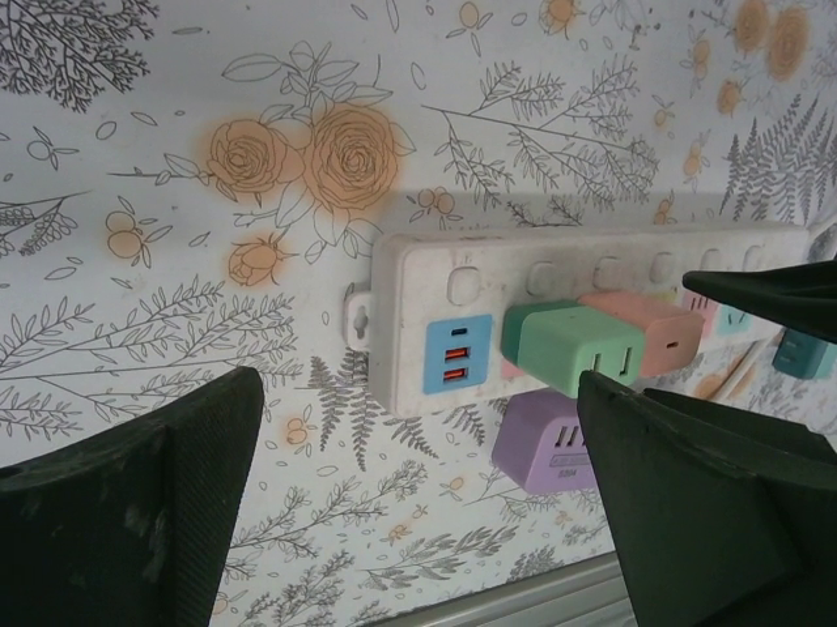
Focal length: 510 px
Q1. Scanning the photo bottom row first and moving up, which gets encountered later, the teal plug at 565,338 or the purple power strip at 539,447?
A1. the teal plug

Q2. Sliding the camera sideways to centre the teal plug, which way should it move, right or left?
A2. right

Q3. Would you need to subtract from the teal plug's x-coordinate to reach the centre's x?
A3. yes

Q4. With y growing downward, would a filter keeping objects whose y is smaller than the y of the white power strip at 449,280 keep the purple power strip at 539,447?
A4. no

